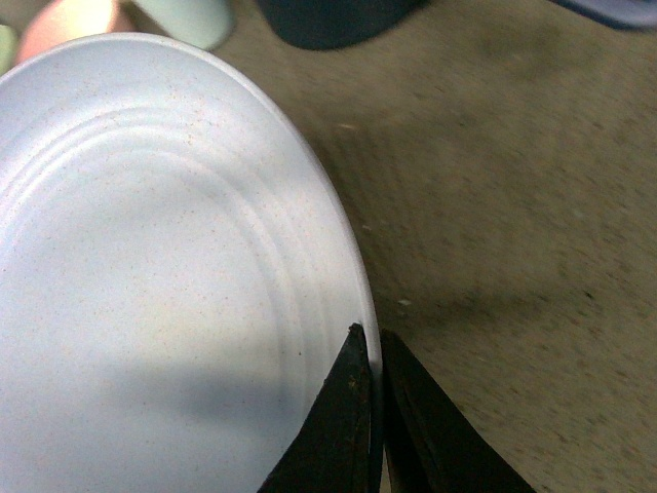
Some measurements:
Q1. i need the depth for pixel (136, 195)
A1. 5.9 inches

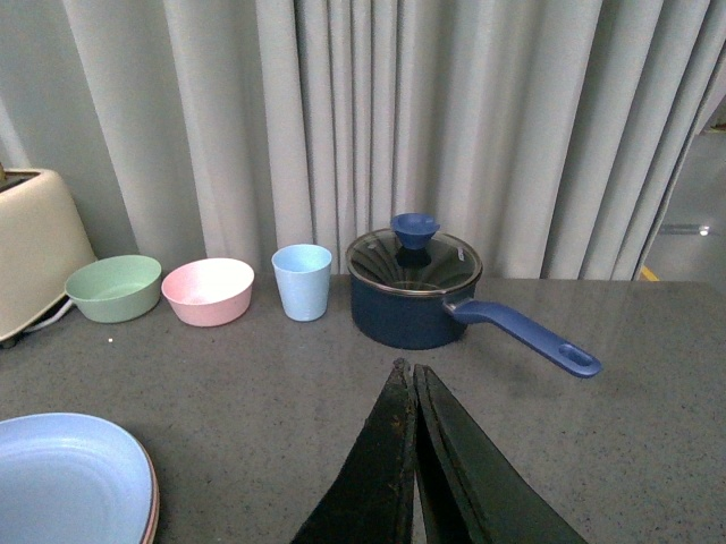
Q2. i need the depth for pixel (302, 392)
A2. 18.9 inches

